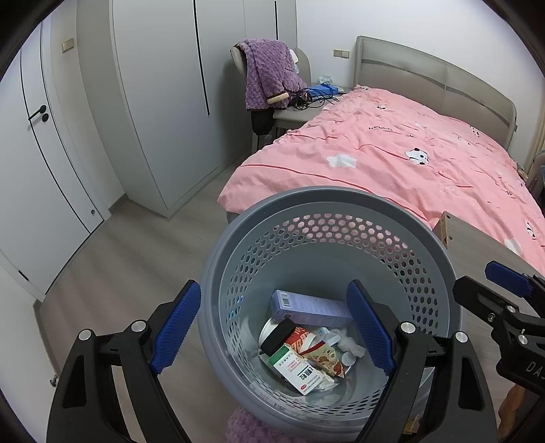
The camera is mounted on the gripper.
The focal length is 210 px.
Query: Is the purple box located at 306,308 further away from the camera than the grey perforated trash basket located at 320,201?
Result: yep
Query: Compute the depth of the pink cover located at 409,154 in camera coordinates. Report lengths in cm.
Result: 52.6
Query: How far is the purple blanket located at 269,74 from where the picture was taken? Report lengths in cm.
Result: 88.2
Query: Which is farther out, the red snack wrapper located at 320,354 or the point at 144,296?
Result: point at 144,296
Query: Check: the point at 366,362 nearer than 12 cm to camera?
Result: nope
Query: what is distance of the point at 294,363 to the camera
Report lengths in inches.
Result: 9.9
